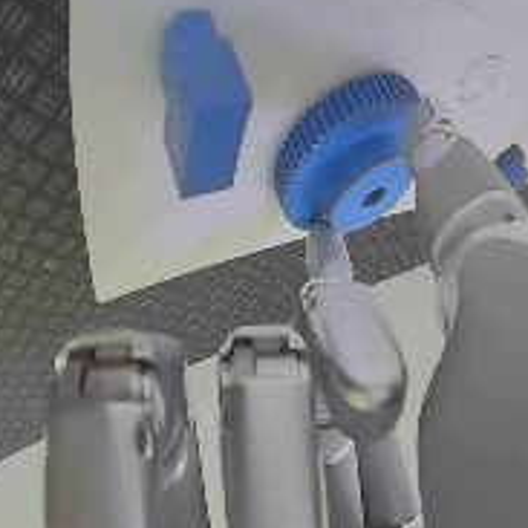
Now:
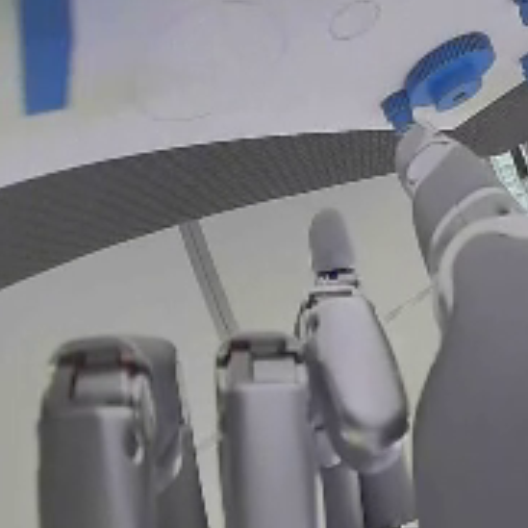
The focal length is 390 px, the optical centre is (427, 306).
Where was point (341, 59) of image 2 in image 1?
[465, 120]
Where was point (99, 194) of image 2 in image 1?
[223, 294]
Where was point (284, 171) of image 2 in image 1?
[398, 248]
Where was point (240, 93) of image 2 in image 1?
hidden
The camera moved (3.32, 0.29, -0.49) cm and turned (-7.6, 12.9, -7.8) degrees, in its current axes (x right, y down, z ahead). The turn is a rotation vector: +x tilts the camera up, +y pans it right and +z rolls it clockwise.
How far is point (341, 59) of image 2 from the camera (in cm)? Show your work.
Match in image 1: (465, 120)
Lens distortion: too large to triangulate
Depth ≈ 18.0 cm
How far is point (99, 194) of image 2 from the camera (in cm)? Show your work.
Match in image 1: (223, 294)
Lens distortion: too large to triangulate
Depth ≈ 16.3 cm
